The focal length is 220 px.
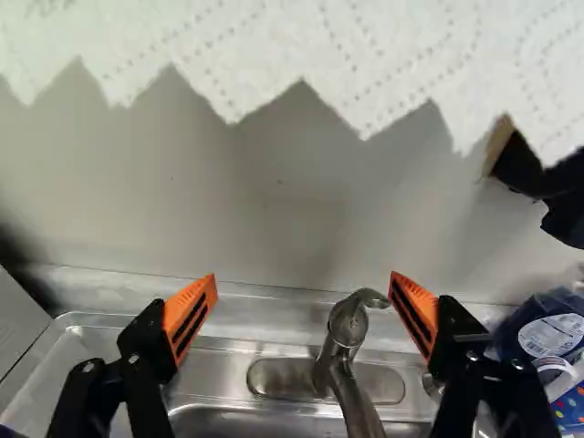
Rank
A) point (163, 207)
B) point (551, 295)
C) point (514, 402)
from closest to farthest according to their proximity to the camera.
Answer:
1. point (514, 402)
2. point (163, 207)
3. point (551, 295)

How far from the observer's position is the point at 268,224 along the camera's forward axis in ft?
1.026

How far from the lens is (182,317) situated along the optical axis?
0.428 ft

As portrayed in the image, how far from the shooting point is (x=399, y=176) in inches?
10.37

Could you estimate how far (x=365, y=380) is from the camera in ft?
1.196

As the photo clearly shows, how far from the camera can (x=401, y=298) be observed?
15.8cm

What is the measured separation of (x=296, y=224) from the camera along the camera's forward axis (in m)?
0.311

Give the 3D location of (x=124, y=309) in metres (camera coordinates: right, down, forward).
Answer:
(-0.320, 0.150, 0.394)

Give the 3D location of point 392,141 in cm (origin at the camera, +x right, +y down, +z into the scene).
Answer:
(10.0, -9.4, 24.0)

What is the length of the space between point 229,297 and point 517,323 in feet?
1.612

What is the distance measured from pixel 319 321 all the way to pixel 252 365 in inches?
5.36

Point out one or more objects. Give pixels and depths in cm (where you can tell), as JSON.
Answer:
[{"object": "bottle", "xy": [552, 333]}, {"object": "faucet", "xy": [345, 342], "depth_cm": 25.9}]

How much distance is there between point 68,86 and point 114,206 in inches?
5.78

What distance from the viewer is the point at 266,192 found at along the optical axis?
282 millimetres

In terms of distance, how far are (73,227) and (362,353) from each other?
1.717 feet

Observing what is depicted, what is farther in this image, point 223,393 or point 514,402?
point 223,393

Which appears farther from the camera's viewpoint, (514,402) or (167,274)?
(167,274)

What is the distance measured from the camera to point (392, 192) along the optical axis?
0.909 feet
